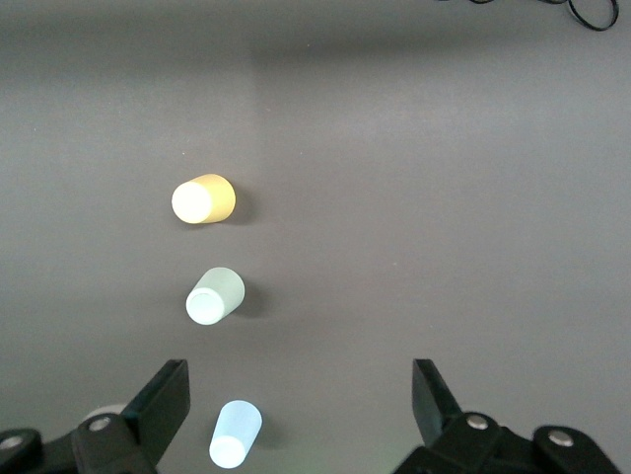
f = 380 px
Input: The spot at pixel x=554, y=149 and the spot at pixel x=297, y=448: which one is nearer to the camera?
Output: The spot at pixel x=554, y=149
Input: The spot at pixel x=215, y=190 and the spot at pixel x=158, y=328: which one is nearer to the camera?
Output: The spot at pixel x=215, y=190
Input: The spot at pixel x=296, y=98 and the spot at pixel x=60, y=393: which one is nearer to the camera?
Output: The spot at pixel x=296, y=98
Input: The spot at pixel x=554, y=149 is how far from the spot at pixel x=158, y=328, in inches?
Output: 27.2 in
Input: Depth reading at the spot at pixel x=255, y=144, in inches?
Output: 23.0 in
